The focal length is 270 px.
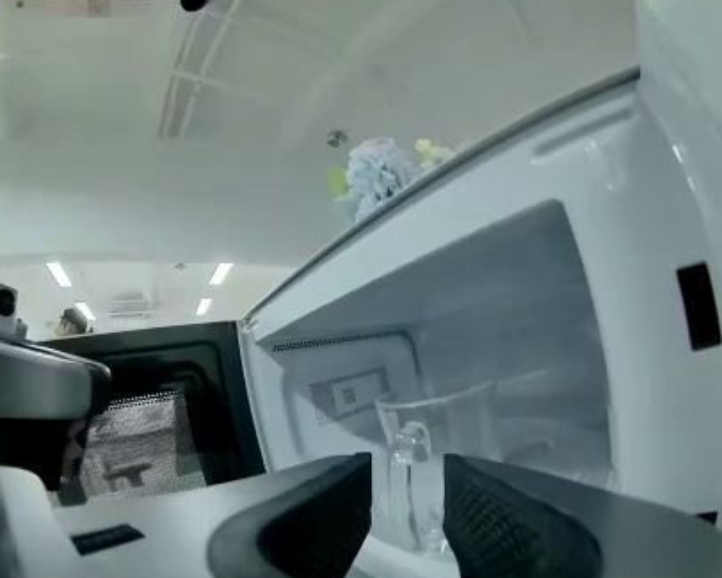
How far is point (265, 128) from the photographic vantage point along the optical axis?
2564 millimetres

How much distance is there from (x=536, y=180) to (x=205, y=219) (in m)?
2.905

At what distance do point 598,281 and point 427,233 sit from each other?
0.220 ft

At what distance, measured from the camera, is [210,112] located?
2.202m

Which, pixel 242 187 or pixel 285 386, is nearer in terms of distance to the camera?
pixel 285 386

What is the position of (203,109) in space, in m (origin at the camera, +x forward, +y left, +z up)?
(2.127, 1.461, 1.621)

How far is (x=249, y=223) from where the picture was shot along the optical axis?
2682mm

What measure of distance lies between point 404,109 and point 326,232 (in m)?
1.571

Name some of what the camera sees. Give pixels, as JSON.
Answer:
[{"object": "clear glass cup", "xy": [422, 463]}]

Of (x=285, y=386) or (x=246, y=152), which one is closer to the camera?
(x=285, y=386)

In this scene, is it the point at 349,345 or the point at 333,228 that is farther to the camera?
the point at 333,228

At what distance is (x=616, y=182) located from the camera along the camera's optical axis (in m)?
0.052

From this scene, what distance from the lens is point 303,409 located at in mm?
301

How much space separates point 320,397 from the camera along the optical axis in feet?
1.067

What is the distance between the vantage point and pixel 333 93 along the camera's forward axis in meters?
2.344

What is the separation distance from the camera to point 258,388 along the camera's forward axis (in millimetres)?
271

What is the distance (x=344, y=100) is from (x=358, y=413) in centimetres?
290.4

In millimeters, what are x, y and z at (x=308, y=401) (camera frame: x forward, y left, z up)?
(311, 67, -134)
